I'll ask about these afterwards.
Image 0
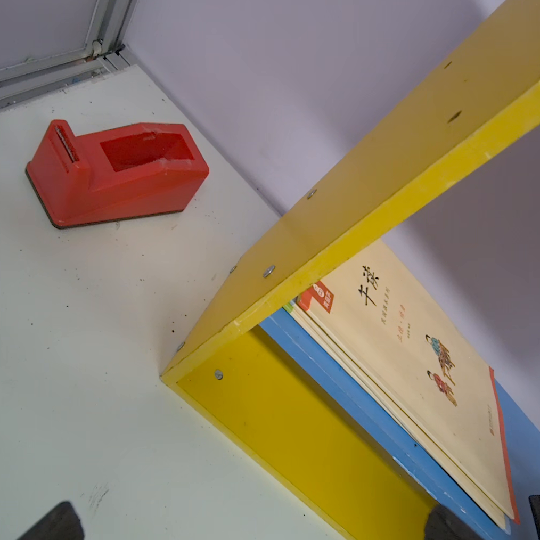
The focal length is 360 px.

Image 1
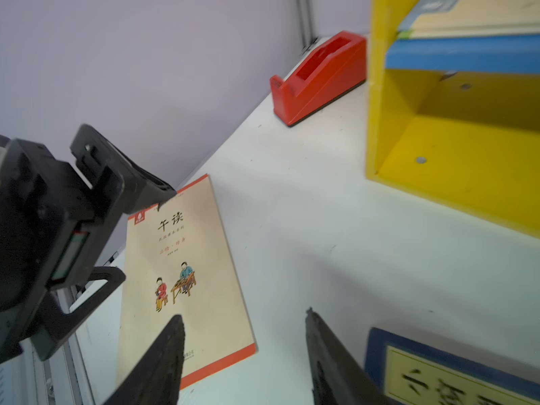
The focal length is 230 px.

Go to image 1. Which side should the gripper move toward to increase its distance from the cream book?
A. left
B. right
B.
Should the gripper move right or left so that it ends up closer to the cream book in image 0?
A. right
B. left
A.
